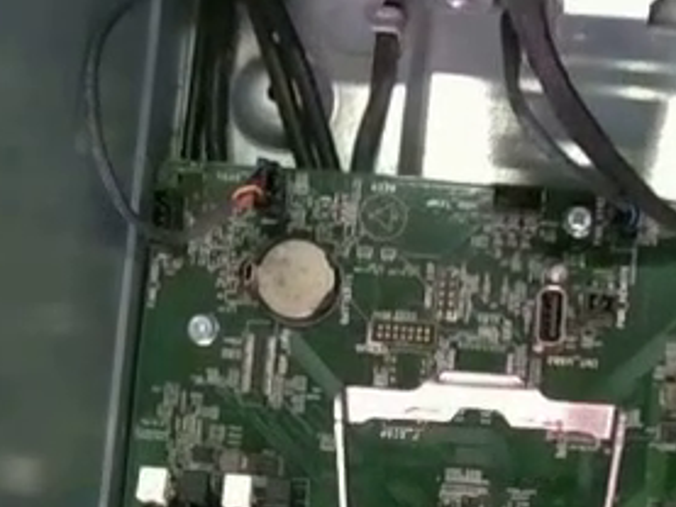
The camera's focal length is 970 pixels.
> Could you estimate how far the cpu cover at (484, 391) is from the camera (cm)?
~24.0 centimetres.
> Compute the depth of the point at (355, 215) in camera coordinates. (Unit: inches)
~10.2 inches.
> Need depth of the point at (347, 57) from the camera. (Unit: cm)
~28.6 centimetres.
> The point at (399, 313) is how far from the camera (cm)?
~25.1 centimetres.
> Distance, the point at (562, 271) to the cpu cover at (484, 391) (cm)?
~3.6 centimetres.
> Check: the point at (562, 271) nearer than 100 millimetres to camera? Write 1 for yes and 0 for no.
0
